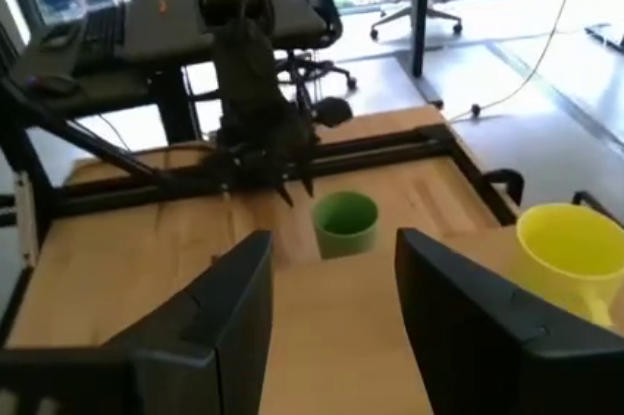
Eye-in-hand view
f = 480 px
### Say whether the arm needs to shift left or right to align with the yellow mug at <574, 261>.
Right

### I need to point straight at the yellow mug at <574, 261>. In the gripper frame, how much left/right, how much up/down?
Right by 24.2 cm; down by 17.6 cm

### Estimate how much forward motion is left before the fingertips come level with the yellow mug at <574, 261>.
Approx. 27.6 cm

